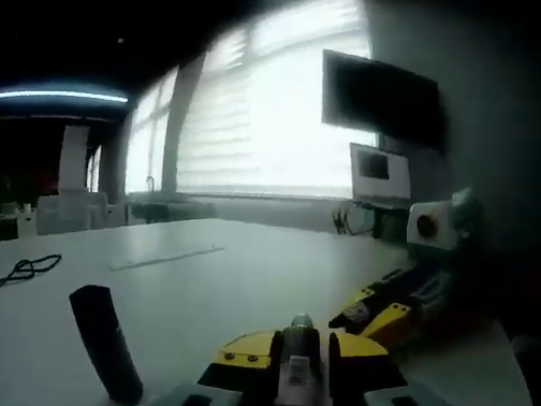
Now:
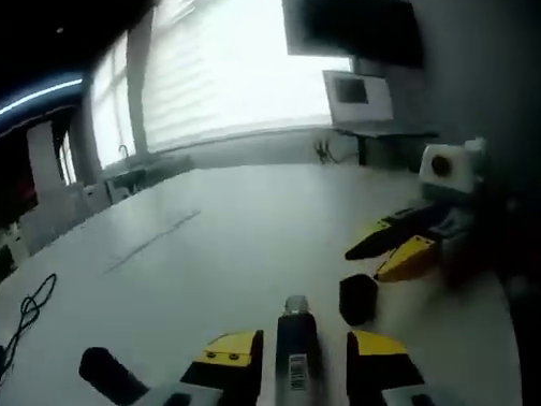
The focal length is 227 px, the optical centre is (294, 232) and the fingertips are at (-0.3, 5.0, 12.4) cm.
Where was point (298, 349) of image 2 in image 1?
[301, 354]
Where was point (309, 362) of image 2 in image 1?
[311, 366]
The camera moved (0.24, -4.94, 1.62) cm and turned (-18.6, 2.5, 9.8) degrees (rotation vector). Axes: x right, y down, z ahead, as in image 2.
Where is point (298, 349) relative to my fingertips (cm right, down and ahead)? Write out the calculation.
Same point in image 1: (301, 354)
Lens distortion: large, but it mostly cancels out here
Without the rotation = (301, 354) rotated by (18.6, -2.5, -9.8) degrees = (303, 269)
Disparity in y = 269 - 349 = -80 px
Pixels from centre = 269 - 232 = 37 px
Depth = (focal length · move down - pixels from centre · move ahead) / disparity = (227 · (-4.94) - 37 · 1.62) / (-80) = (-1121.38 - 59.94) / (-80) = -1181.32 / (-80) = 14.8 cm
Right of the camera ≈ 0.3 cm
Down from the camera ≈ 8.4 cm
Offset = (right, down, depth) - fingertips = (0.3, 8.4, 14.8) - (-0.3, 5.0, 12.4) = (0.6, 3.4, 2.4) cm
Is that point where the fingertips would close? no
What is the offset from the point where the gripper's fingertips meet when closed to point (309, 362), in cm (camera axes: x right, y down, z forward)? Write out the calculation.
Same point in image 1: (311, 366)
Lens distortion: large, but it mostly cancels out here
Without the rotation = (311, 366) rotated by (18.6, -2.5, -9.8) degrees = (314, 277)
Disparity in y = 277 - 362 = -85 px
Pixels from centre = 277 - 232 = 45 px
Depth = (focal length · move down - pixels from centre · move ahead) / disparity = (227 · (-4.94) - 45 · 1.62) / (-85) = (-1121.38 - 72.9) / (-85) = -1194.28 / (-85) = 14.1 cm
Right of the camera ≈ 1.1 cm
Down from the camera ≈ 9.2 cm
Offset = (right, down, depth) - fingertips = (1.1, 9.2, 14.1) - (-0.3, 5.0, 12.4) = (1.4, 4.2, 1.7) cm
Is that point where the fingertips would close? no
